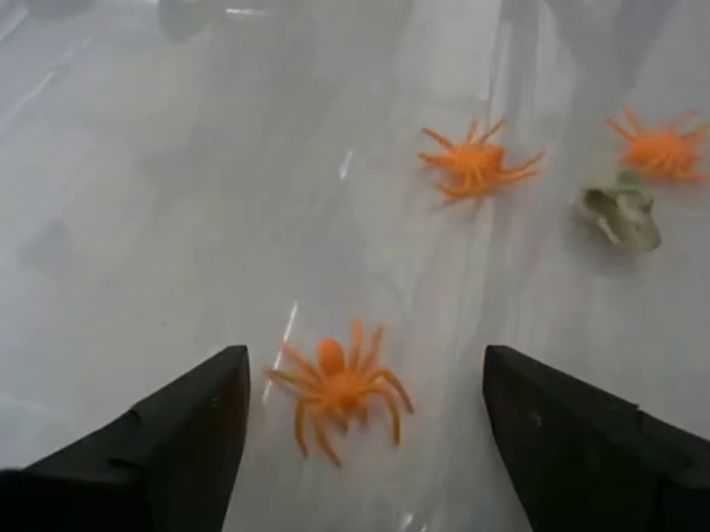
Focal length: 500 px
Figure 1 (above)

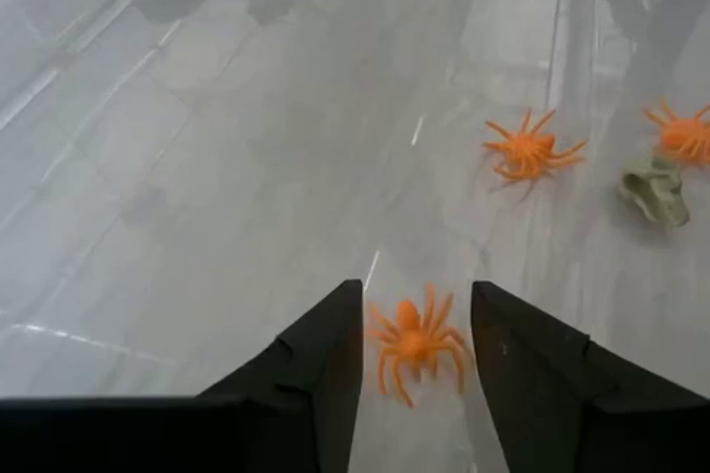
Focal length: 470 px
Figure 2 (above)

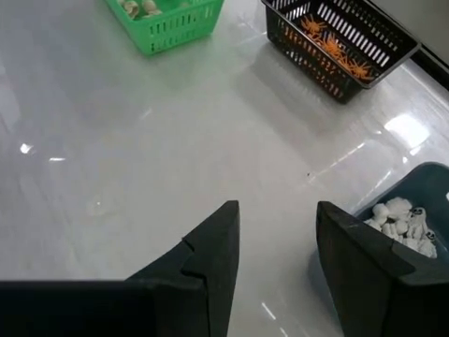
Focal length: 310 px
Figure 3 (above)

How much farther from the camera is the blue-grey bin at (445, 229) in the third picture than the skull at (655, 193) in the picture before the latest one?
0.146 m
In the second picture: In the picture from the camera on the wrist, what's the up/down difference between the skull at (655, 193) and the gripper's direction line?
Up: 0.018 m
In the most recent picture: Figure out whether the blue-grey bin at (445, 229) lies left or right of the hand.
Right
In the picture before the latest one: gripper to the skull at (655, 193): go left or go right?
Right
